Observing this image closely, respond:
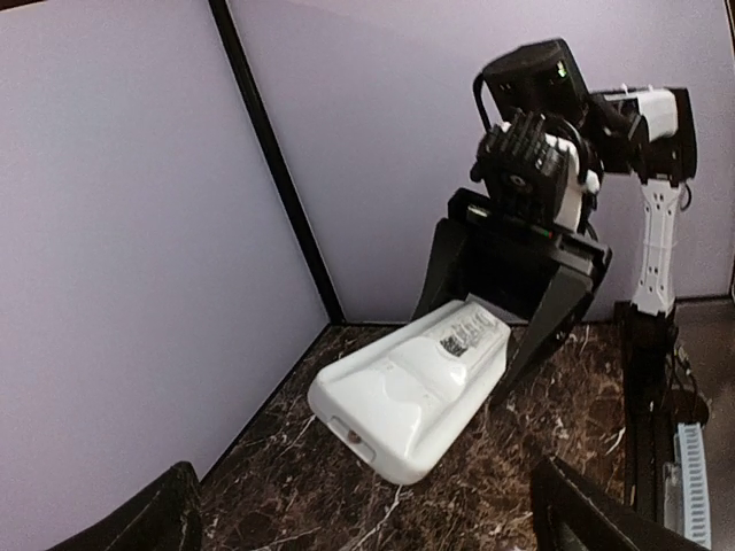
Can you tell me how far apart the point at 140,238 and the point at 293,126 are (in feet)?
1.454

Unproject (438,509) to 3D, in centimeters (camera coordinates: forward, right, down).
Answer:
(49.1, 11.5, 33.2)

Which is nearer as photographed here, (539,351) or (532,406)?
(539,351)

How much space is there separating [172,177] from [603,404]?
877 mm

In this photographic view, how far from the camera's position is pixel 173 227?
702 mm

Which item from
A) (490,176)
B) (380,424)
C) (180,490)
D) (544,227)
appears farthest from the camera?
(544,227)

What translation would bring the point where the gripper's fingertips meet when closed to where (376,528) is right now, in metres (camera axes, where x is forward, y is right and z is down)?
(0.399, 0.024, 0.310)

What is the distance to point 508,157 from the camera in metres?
0.144

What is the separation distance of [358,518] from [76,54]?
0.908m

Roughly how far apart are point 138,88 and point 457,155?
64.4 centimetres

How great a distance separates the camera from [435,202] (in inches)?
32.31

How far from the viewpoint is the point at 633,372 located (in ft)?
1.773

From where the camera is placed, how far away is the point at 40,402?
453 mm

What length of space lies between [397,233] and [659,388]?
2.104ft

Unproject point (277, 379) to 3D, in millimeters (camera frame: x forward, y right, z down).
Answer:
(913, -193, 245)

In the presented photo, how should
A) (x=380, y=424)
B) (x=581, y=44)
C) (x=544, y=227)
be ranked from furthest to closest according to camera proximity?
(x=581, y=44), (x=544, y=227), (x=380, y=424)

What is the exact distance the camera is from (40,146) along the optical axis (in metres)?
0.465

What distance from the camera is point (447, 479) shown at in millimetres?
533

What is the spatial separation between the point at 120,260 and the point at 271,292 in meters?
0.389

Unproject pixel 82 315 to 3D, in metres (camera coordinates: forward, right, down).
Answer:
(0.534, -0.451, 0.062)

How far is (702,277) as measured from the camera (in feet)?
1.989

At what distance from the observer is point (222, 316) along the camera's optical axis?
79.1cm

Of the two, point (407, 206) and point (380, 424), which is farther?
point (407, 206)

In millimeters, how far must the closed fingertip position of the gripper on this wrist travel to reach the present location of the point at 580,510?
53

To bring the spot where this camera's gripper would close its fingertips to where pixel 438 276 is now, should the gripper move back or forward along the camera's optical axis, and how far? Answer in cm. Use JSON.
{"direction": "forward", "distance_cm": 11.8}

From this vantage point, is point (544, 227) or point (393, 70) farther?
point (393, 70)

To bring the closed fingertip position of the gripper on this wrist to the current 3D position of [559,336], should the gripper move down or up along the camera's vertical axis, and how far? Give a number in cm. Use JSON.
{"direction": "up", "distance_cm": 2.3}
